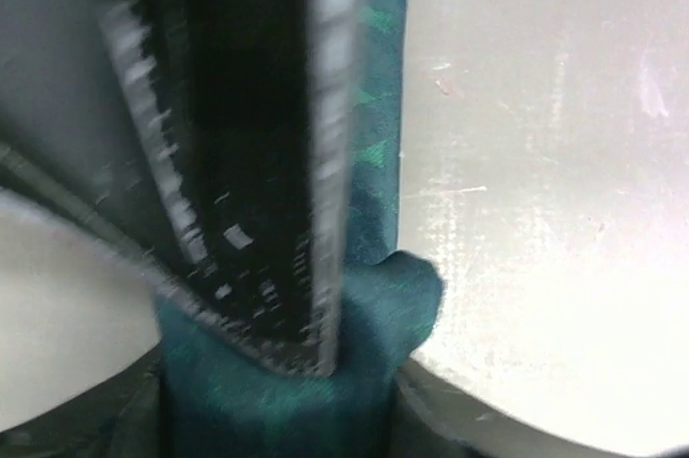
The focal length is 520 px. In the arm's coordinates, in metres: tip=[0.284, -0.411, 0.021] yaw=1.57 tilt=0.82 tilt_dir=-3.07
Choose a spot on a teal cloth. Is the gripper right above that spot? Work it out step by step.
Teal cloth: pixel (264, 436)
Spot straight below the gripper: (276, 343)
Offset right in the picture ≈ 0.001 m
Offset up in the picture ≈ -0.012 m
Picture right, in the arm's axes = (cos(yaw), sin(yaw)) = (cos(1.57), sin(1.57)) = (0.001, 1.000)
Picture up, in the arm's axes = (-sin(yaw), cos(yaw)) = (-1.000, 0.001)
Move = offset right · picture right + offset up · picture up = 0.001 · (0.001, 1.000) + (-0.012) · (-1.000, 0.001) = (0.012, 0.001) m
New position = tip + move = (0.284, -0.411) + (0.012, 0.001) = (0.296, -0.410) m
Length of the move = √(0.012² + 0.001²) = 0.012 m
Lined up (within 0.02 m)? 0.012 < 0.02, so yes
